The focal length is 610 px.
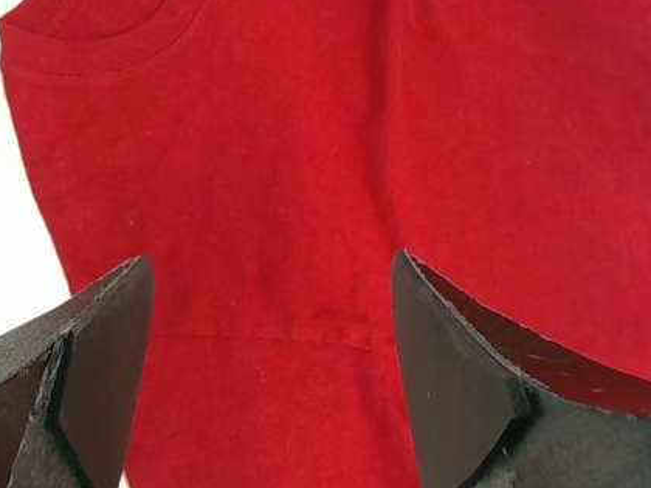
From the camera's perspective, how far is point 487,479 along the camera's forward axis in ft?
0.283

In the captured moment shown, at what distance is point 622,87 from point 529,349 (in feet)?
1.396

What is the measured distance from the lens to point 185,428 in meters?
0.325

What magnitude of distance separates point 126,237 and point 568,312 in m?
0.290

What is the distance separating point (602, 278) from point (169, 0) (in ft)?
1.106

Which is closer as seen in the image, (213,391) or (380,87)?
(213,391)

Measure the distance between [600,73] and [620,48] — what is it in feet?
0.097

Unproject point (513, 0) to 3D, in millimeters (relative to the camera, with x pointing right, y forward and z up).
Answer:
(131, 420, 169)

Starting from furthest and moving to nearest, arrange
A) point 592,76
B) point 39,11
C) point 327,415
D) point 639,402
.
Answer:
point 592,76 → point 327,415 → point 39,11 → point 639,402

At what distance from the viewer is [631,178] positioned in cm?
44.9

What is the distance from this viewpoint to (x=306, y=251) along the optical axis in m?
0.354

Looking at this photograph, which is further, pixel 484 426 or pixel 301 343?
pixel 301 343

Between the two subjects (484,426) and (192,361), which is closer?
(484,426)

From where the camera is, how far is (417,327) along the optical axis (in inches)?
4.90

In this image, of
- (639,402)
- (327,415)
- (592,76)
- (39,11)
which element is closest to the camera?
(639,402)

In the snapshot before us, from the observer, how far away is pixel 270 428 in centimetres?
34.3

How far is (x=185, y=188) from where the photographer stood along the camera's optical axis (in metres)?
0.330

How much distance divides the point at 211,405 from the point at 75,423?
0.806 ft

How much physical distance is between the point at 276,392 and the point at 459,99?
217 mm

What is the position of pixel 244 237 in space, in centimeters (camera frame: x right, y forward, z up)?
(-4.6, 34.1, 0.4)

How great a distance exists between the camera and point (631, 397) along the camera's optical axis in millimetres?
71

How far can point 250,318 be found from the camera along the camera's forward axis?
0.340 meters

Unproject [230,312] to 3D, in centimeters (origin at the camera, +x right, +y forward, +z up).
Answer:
(-5.3, 33.6, -3.7)
